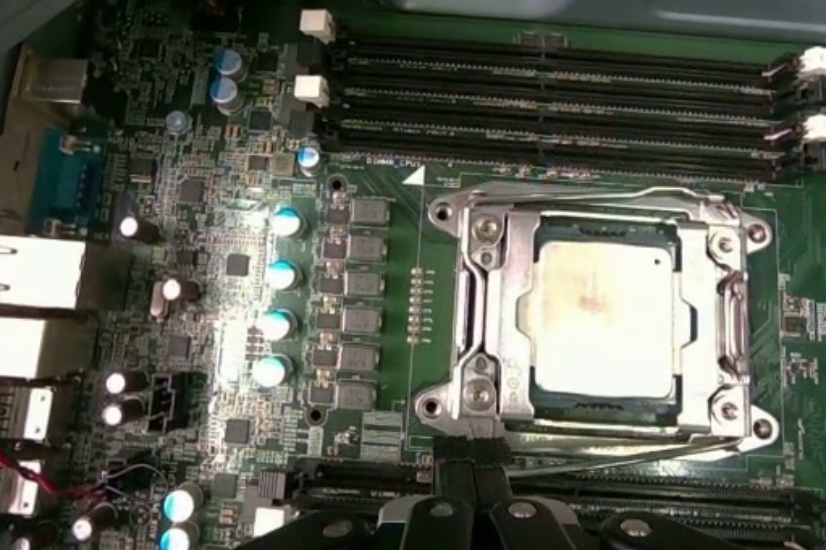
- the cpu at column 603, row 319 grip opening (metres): 0.043
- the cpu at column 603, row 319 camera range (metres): 0.178
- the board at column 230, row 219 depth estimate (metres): 0.188
